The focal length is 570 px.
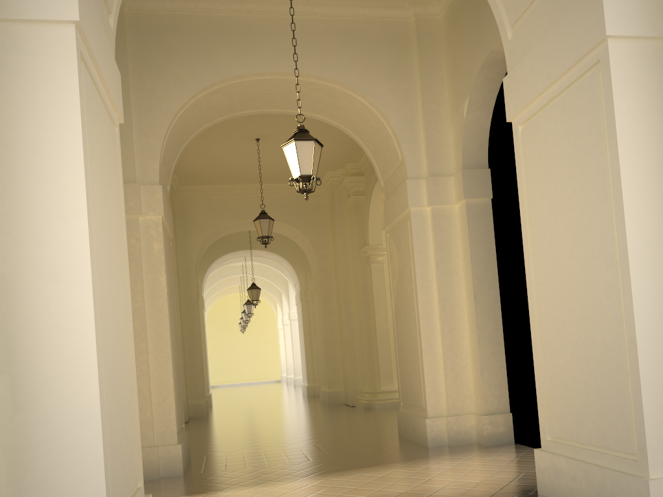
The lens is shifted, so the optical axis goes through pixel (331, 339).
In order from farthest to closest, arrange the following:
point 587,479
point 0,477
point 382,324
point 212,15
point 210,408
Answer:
point 210,408
point 382,324
point 212,15
point 587,479
point 0,477

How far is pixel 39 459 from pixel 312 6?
759 cm

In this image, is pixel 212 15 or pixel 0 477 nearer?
pixel 0 477

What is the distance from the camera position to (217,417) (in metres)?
15.8

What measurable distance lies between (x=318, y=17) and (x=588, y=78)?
211 inches

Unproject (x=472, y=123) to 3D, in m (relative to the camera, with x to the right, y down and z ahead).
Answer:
(2.01, -3.09, 8.11)

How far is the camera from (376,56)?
8.50m

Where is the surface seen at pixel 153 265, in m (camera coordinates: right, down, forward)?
(-2.44, -1.01, 7.79)

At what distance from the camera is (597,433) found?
14.8 ft

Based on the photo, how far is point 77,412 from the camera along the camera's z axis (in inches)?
131

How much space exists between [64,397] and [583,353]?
385 cm

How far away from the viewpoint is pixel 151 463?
7543 millimetres

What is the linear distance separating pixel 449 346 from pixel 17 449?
6.27 meters

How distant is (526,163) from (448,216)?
10.6 ft

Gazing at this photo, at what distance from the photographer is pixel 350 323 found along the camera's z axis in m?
15.9

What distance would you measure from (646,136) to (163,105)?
20.5 ft

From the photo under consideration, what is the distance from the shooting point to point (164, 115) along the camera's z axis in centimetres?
791

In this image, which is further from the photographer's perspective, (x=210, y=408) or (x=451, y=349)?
(x=210, y=408)

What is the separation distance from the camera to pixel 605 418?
4.41 meters

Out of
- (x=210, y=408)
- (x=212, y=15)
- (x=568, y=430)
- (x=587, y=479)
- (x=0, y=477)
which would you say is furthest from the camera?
(x=210, y=408)

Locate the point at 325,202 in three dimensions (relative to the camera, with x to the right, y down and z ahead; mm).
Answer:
(-165, -4081, 17000)

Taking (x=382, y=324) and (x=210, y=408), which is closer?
(x=382, y=324)

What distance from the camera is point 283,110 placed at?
9531mm
